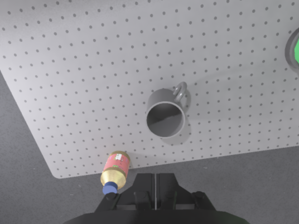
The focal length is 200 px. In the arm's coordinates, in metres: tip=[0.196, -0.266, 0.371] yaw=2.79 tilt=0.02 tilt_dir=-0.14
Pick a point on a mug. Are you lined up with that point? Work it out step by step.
Mug: pixel (166, 113)
Going straight down, the gripper lands at: (157, 76)
Error right in the picture ≈ 0.020 m
Error up in the picture ≈ -0.086 m
Picture right, in the arm's axes = (cos(yaw), sin(yaw)) = (cos(2.79), sin(2.79)) = (-0.939, 0.344)
Picture up, in the arm's axes = (-sin(yaw), cos(yaw)) = (-0.344, -0.939)
Move = error right × picture right + error up × picture up = 0.020 × (-0.939, 0.344) + (-0.086) × (-0.344, -0.939) = (0.011, 0.088) m
New position = tip + move = (0.196, -0.266) + (0.011, 0.088) = (0.207, -0.178) m
Distance to move = √(0.011² + 0.088²) = 0.089 m
Lined up (within 0.02 m)? 0.089 ≥ 0.02, so no
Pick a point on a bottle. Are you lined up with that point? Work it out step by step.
Bottle: pixel (115, 171)
Going straight down, the gripper lands at: (157, 76)
Error right in the picture ≈ -0.093 m
Error up in the picture ≈ -0.194 m
Picture right, in the arm's axes = (cos(yaw), sin(yaw)) = (cos(2.79), sin(2.79)) = (-0.939, 0.344)
Picture up, in the arm's axes = (-sin(yaw), cos(yaw)) = (-0.344, -0.939)
Move = error right × picture right + error up × picture up = -0.093 × (-0.939, 0.344) + (-0.194) × (-0.344, -0.939) = (0.154, 0.150) m
New position = tip + move = (0.196, -0.266) + (0.154, 0.150) = (0.350, -0.116) m
Distance to move = √(0.154² + 0.150²) = 0.215 m
Lined up (within 0.02 m)? 0.215 ≥ 0.02, so no
